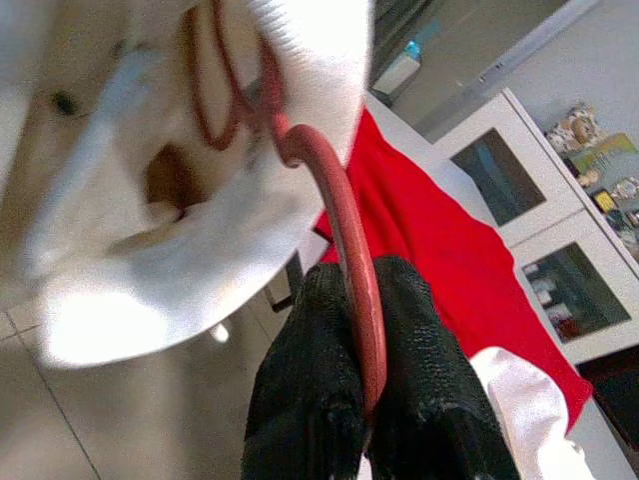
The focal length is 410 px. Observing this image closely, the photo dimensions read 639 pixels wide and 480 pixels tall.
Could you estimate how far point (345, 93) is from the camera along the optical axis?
0.110 m

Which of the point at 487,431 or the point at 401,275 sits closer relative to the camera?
the point at 487,431

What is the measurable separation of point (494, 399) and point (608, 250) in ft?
2.980

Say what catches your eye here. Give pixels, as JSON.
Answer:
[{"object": "red hanger", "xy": [343, 216]}]

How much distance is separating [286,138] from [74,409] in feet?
2.954

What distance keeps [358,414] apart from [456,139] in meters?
1.155

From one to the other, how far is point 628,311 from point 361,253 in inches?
47.32

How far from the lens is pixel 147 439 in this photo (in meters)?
0.813

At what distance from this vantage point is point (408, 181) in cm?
56.3

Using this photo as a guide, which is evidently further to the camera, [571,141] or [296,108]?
[571,141]

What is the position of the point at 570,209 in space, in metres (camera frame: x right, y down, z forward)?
(0.646, -0.067, 1.027)

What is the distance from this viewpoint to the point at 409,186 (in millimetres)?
554

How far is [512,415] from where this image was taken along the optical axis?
292 millimetres

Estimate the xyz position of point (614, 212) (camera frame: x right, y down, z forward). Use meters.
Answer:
(0.863, -0.067, 1.166)

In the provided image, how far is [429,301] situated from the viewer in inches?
2.95

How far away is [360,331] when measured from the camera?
0.061m

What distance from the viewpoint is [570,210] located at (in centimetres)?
102.7

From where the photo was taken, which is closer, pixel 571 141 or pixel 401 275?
pixel 401 275
